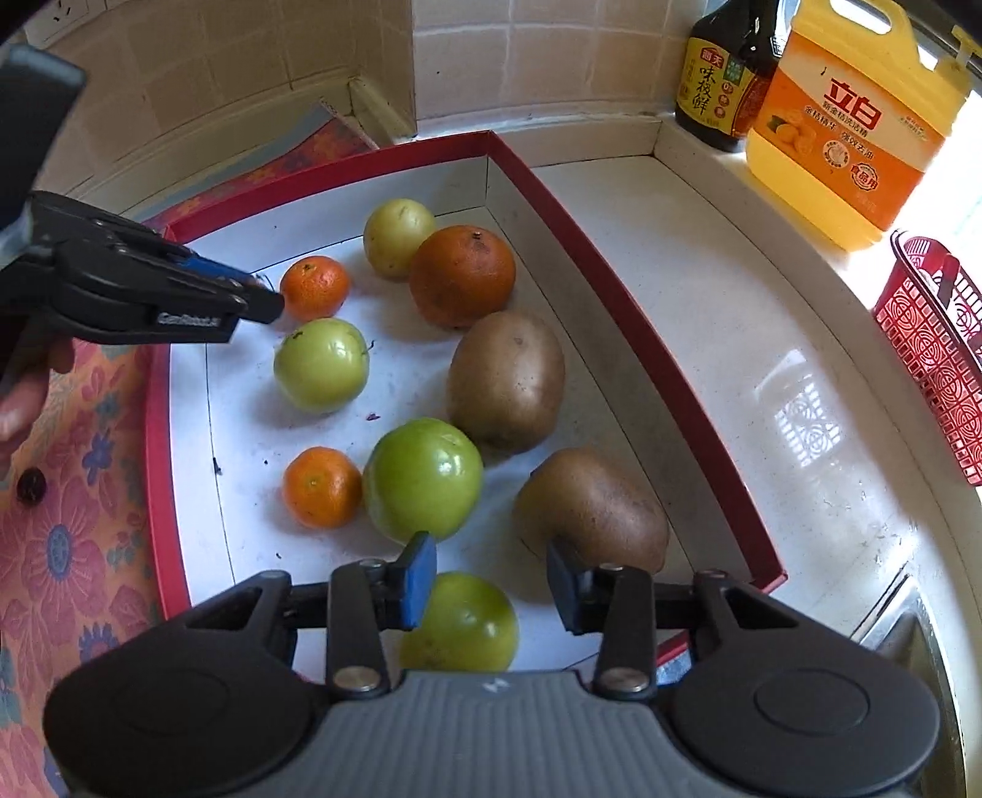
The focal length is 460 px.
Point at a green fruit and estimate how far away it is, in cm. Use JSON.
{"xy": [466, 625], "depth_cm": 13.7}
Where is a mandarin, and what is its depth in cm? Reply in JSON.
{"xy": [323, 487], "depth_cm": 18.8}
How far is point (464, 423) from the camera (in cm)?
20.2
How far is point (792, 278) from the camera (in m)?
0.305
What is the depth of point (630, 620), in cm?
7.2
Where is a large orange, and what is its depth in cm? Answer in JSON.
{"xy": [461, 276], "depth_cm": 22.0}
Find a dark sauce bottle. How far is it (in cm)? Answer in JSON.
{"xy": [718, 80], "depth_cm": 26.5}
